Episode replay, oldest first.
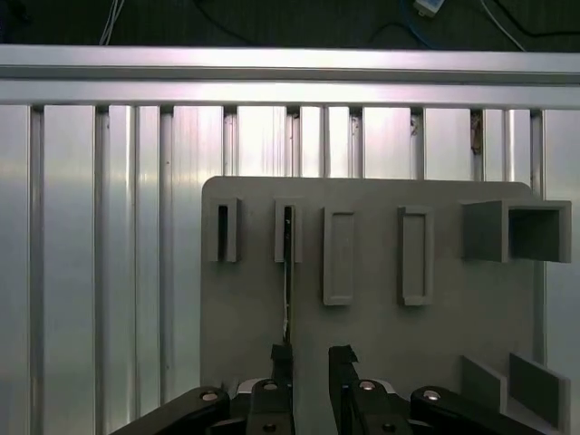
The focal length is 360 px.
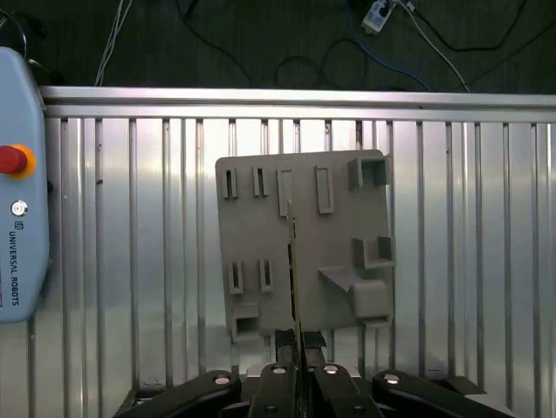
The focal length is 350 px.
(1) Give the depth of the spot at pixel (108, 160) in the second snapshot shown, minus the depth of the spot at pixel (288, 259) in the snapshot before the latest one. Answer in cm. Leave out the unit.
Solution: 21.2
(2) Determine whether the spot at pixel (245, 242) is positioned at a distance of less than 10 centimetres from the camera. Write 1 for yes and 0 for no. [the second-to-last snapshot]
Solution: 0
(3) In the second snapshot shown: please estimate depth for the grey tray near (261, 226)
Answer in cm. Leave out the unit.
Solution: 41.6
